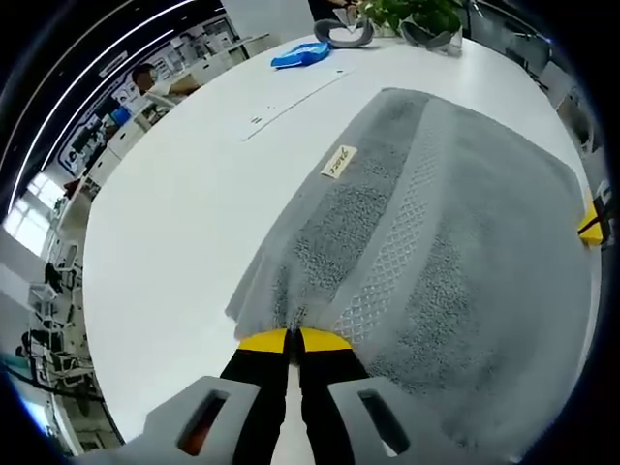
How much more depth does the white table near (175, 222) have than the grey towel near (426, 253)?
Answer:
That's about 9.6 cm.
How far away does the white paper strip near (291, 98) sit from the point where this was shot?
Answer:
Depth: 27.7 cm.
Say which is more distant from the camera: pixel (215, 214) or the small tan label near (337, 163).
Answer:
Pixel (215, 214) is the farther one.
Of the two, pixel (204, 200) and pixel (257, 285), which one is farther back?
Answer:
Pixel (204, 200) is farther.
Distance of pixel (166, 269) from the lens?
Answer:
Around 18.5 cm.
